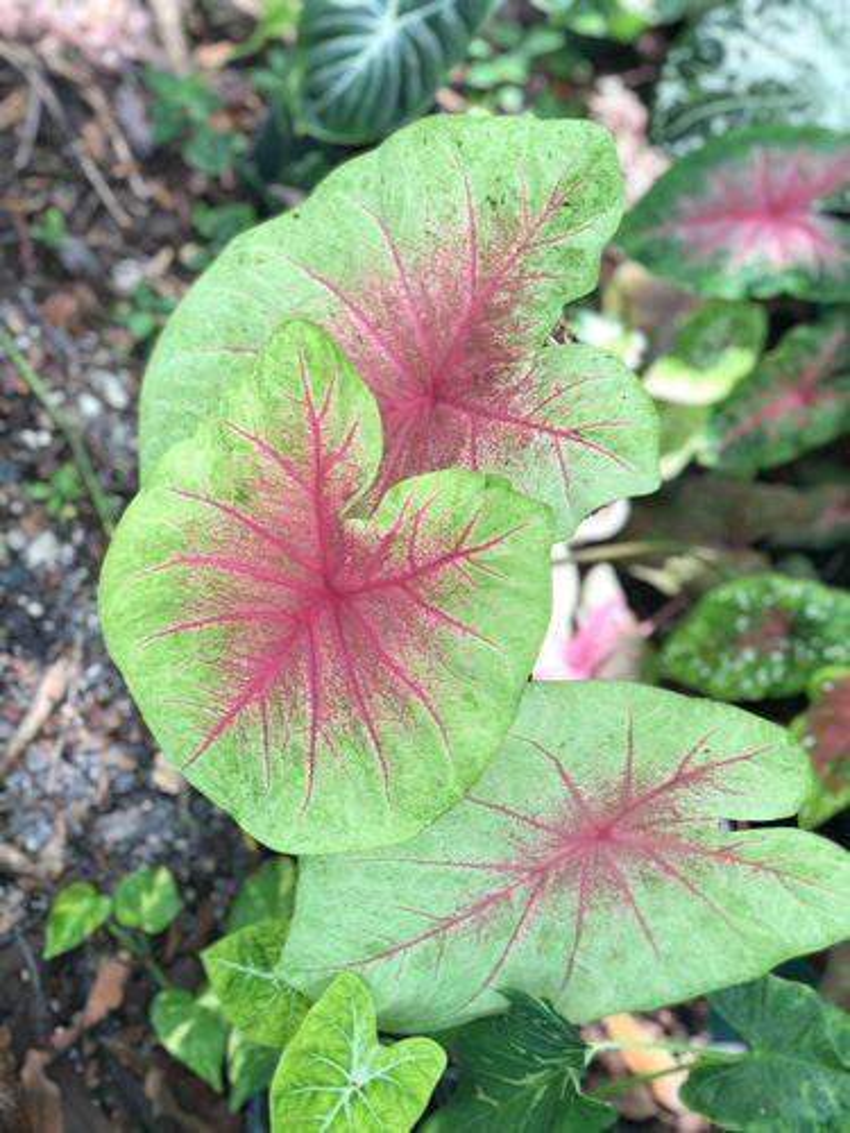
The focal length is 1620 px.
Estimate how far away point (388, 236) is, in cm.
60.2
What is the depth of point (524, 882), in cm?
62.6
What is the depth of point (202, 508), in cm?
55.9
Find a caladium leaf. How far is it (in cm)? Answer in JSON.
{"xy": [323, 612], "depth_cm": 58.1}
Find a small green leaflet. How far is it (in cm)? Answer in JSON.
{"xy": [255, 984], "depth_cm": 65.6}
